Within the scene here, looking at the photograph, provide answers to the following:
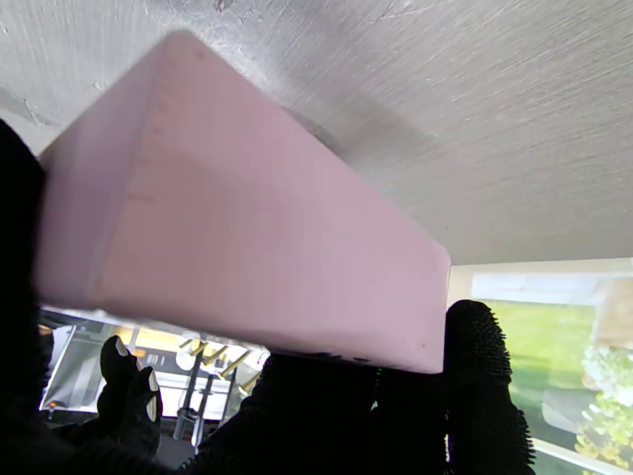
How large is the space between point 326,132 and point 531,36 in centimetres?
14.7

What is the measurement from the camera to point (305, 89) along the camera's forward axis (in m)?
0.238

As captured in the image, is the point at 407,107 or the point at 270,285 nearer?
the point at 270,285

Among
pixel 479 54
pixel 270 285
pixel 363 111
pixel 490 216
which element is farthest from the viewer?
pixel 490 216

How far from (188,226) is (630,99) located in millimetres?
223

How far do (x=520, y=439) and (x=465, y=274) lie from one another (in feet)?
1.676

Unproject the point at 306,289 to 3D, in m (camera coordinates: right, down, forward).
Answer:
(-0.002, 0.010, 0.067)

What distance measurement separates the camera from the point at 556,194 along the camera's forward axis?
0.282 metres

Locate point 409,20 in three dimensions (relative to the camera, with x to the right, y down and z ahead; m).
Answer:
(0.042, -0.098, 0.169)

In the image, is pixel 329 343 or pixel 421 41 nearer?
pixel 329 343

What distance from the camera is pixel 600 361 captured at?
436 mm

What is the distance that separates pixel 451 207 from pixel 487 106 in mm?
155

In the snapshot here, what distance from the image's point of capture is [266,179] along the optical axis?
0.202 ft

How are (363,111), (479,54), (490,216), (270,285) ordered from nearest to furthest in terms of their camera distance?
(270,285), (479,54), (363,111), (490,216)

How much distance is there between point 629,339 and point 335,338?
50.9cm

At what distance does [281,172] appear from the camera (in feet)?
0.211

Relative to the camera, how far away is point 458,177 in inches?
11.60

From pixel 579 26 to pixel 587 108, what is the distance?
0.056 metres

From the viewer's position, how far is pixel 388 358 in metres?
0.085

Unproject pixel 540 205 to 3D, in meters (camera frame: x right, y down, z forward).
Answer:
(0.185, -0.026, 0.305)

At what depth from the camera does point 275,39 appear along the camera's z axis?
20.4cm

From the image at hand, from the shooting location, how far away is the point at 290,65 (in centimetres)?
22.1

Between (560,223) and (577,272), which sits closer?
(560,223)
